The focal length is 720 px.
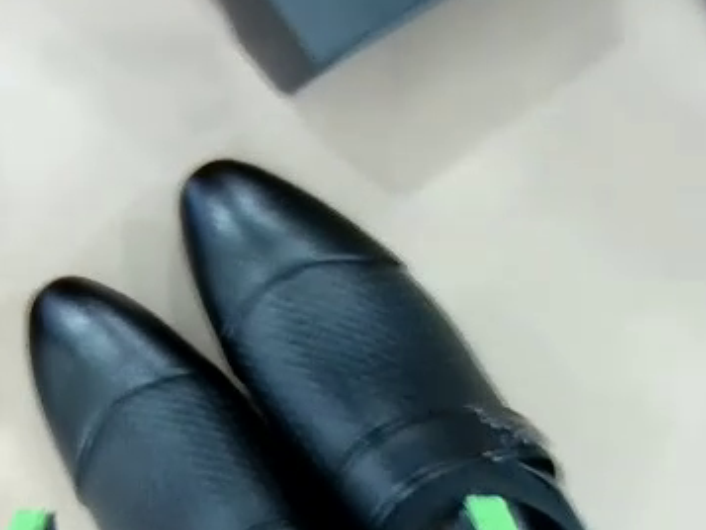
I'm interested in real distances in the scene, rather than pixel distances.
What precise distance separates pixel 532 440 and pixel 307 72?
0.17m

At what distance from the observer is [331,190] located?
0.33 metres

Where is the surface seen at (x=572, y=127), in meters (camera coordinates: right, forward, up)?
(0.110, 0.345, 0.069)

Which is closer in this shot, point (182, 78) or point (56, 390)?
point (56, 390)

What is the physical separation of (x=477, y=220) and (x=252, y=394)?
135mm

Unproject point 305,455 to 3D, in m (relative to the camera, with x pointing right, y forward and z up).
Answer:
(-0.017, 0.253, -0.069)

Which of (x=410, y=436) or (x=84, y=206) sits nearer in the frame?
(x=410, y=436)

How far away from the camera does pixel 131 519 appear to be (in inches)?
9.72

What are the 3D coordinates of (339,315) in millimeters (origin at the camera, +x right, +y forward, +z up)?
(-5, 269, -19)

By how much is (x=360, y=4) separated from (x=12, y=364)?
8.68 inches

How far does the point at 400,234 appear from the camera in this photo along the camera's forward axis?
1.079 feet

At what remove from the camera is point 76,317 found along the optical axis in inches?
10.66

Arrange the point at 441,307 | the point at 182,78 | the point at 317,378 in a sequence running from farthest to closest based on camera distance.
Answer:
the point at 182,78 > the point at 441,307 > the point at 317,378

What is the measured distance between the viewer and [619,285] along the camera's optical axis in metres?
0.34

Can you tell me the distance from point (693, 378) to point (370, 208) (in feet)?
0.61

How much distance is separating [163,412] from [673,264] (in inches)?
10.06

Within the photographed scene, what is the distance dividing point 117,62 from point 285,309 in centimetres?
15.6

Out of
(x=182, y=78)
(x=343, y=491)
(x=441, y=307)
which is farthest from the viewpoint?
(x=182, y=78)

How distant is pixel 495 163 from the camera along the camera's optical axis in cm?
33.8

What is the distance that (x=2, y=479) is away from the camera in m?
0.29

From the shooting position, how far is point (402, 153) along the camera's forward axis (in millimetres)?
334

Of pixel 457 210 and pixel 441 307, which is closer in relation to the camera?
pixel 441 307

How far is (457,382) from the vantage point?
0.26 meters
